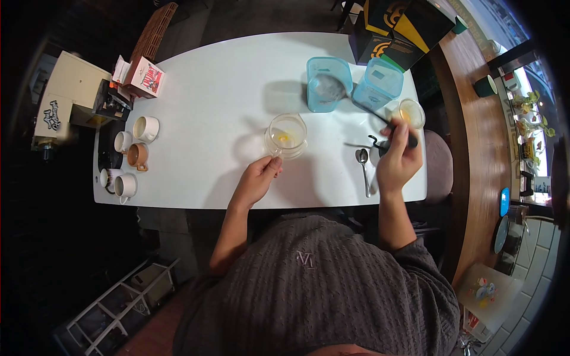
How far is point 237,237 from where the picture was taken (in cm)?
35.5

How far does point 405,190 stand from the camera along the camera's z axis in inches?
18.79

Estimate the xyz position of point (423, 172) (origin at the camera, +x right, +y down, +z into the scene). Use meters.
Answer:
(0.446, -0.036, 0.479)

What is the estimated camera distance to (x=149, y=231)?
1541mm

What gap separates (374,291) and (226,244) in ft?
0.948

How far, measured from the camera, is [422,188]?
0.479m

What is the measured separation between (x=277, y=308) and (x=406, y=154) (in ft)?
0.866

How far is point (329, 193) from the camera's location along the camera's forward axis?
498 mm

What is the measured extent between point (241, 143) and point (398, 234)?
459 millimetres

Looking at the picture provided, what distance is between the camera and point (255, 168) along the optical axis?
1.169ft

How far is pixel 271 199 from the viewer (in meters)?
0.495

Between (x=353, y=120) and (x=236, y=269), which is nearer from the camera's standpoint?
(x=236, y=269)

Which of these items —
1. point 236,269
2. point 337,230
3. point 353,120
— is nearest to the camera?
point 236,269

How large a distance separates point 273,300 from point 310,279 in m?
0.054

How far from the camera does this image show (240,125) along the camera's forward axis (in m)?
0.504

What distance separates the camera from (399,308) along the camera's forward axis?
0.462 feet

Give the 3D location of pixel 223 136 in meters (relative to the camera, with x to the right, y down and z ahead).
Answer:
(-0.190, -0.142, 0.509)

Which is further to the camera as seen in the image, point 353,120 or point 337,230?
point 353,120

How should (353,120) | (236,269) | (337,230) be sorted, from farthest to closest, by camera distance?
1. (353,120)
2. (337,230)
3. (236,269)

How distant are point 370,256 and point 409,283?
7.5cm

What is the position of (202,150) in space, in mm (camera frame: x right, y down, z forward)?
(-264, -102, 516)

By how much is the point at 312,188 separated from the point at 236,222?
9.24 inches
